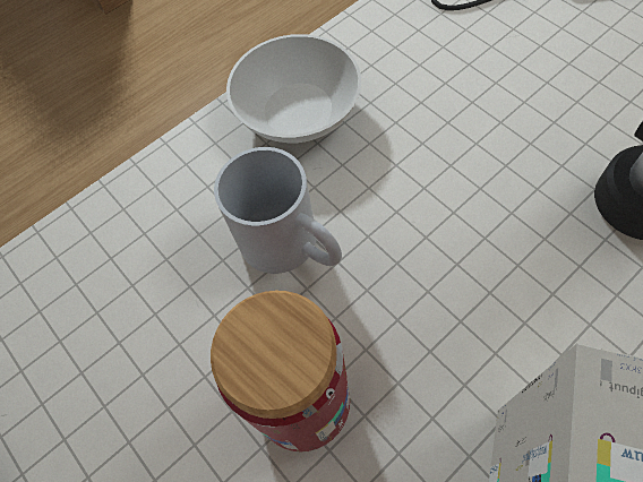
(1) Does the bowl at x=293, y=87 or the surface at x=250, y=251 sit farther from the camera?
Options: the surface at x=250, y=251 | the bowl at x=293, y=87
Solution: the bowl at x=293, y=87
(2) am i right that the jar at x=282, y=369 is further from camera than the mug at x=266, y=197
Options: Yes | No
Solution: No
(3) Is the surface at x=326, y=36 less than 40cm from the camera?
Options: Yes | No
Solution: No
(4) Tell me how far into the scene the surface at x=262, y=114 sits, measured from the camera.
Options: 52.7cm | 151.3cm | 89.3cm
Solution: 52.7cm
